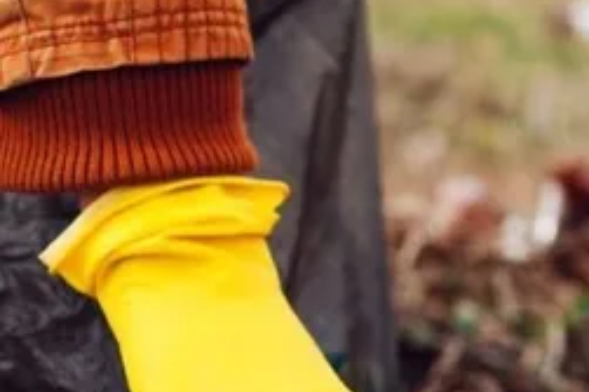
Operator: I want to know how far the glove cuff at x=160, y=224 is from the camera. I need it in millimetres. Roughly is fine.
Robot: 1035
